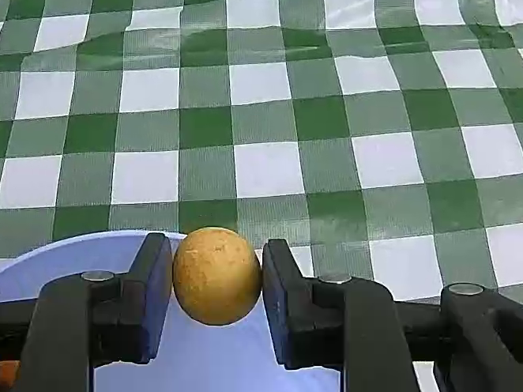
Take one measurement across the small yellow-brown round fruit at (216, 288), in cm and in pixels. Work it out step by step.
Physical size ~ 2.3 cm
Edge pixels: (216, 227), (216, 326)
Size in pixels = 326 - 227 = 99 px
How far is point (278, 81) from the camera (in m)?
0.328
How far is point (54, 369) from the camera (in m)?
0.069
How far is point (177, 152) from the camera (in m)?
0.302
